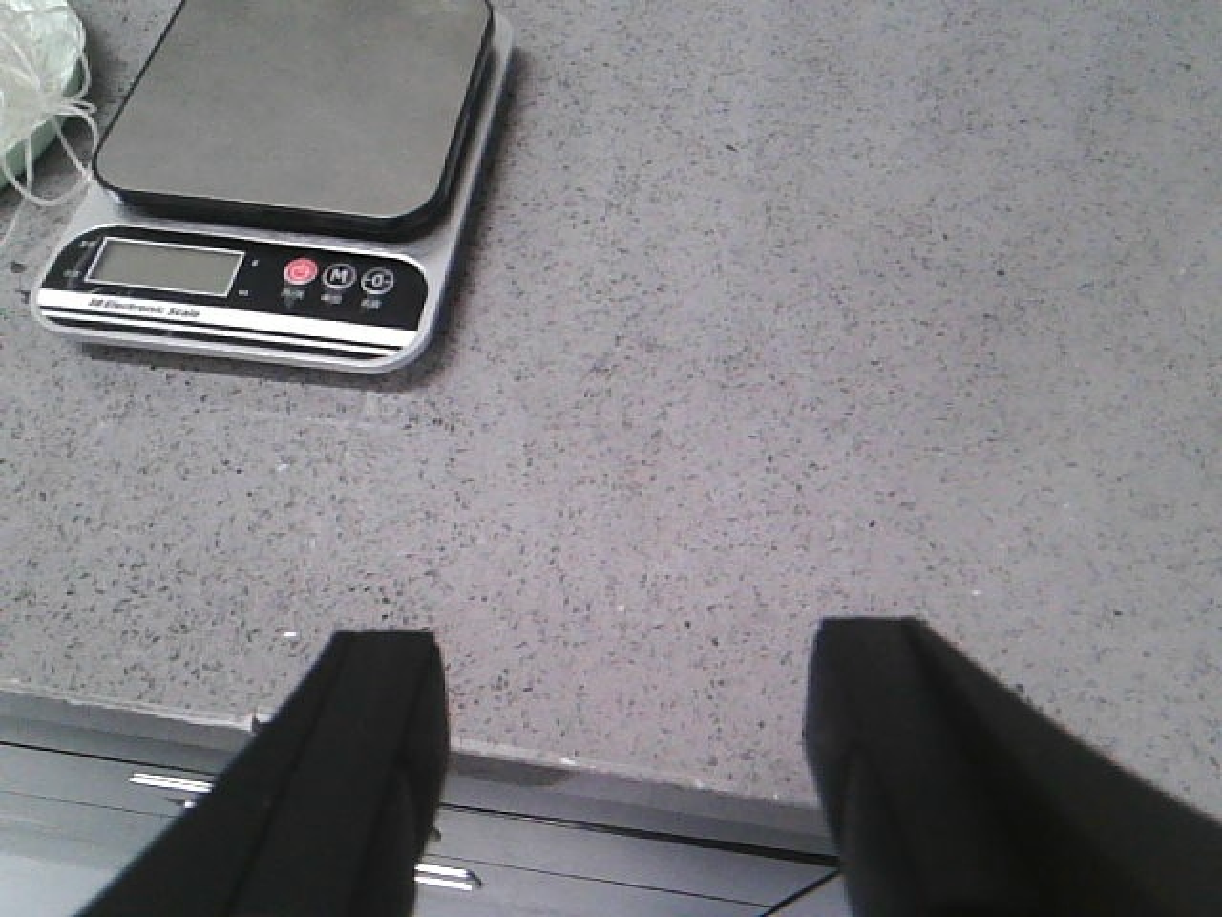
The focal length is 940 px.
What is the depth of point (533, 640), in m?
0.302
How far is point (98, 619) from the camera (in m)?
0.304
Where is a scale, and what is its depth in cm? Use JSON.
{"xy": [273, 209], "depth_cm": 35.2}
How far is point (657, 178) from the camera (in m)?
0.411
